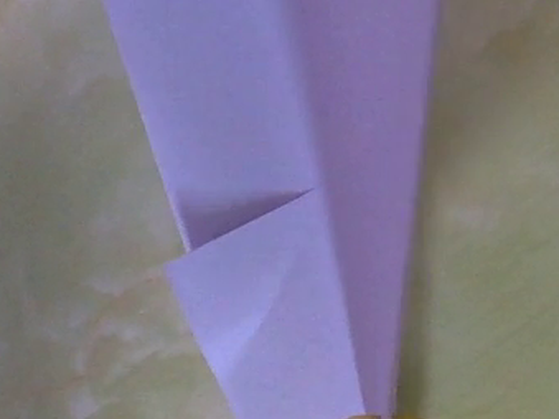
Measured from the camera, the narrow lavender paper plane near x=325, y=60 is 10.7cm away.
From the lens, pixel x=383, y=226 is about 10.5cm away.
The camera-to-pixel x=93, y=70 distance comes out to 12.8cm.
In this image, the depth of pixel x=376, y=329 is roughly 10.4cm.
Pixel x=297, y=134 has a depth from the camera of 10.8cm.
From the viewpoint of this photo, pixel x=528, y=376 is 9.7cm away.
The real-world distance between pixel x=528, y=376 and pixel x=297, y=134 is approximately 5.4cm.
